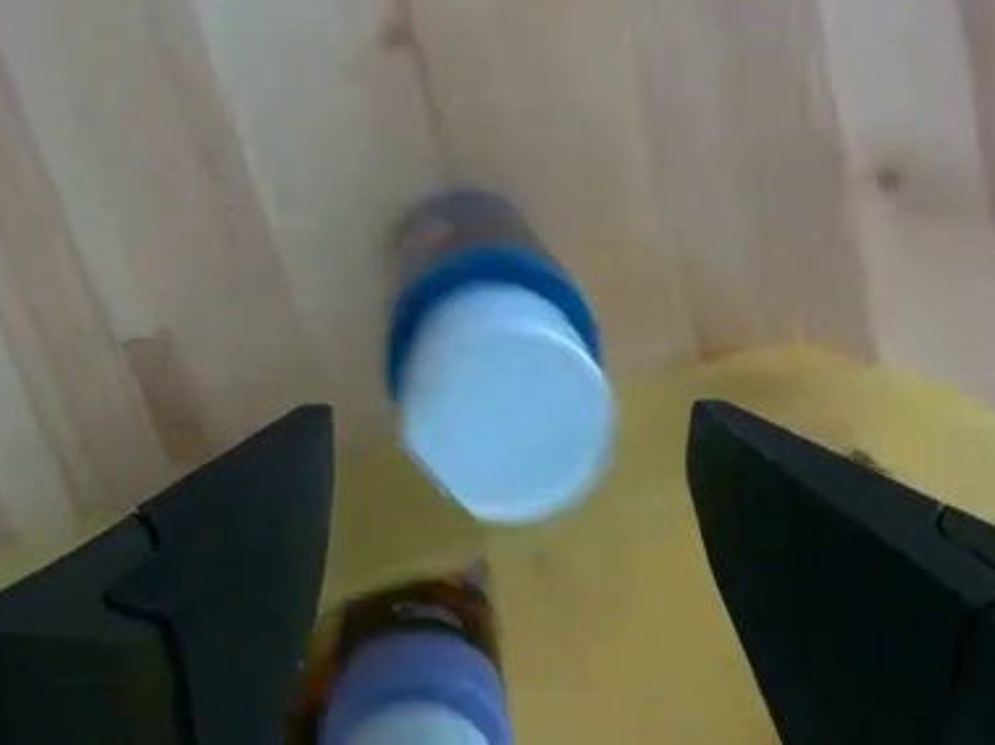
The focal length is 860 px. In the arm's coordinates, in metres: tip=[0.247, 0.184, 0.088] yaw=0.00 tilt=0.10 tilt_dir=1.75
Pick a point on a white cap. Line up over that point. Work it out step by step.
White cap: pixel (502, 400)
Where the gripper would land: (531, 444)
Gap right in the image ≈ -0.004 m
Gap up in the image ≈ 0.006 m
Image right, in the arm's axes = (cos(yaw), sin(yaw)) = (cos(0.00), sin(0.00)) = (1.000, 0.000)
Image up, in the arm's axes = (-sin(yaw), cos(yaw)) = (0.000, 1.000)
Move = gap right × image right + gap up × image up = -0.004 × (1.000, 0.000) + 0.006 × (0.000, 1.000) = (-0.004, 0.006) m
Goal = tip + move = (0.247, 0.184) + (-0.004, 0.006) = (0.243, 0.190) m
Length of the move = √((-0.004)² + 0.006²) = 0.007 m
Lined up to begin with (within 0.02 m)? 0.007 < 0.02, so yes
